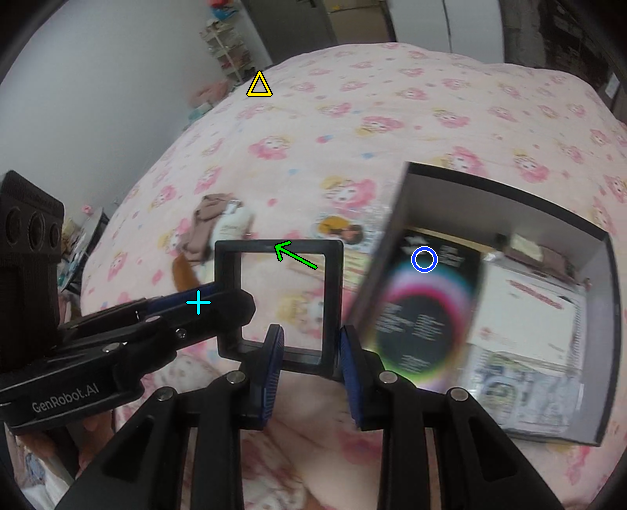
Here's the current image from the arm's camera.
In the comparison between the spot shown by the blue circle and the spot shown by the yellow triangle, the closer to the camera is the spot shown by the blue circle.
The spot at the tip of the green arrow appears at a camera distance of 12.4 cm.
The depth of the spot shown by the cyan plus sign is 9.6 cm.
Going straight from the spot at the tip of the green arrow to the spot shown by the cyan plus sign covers 4.9 cm.
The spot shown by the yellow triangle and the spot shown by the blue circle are 102.9 cm apart.
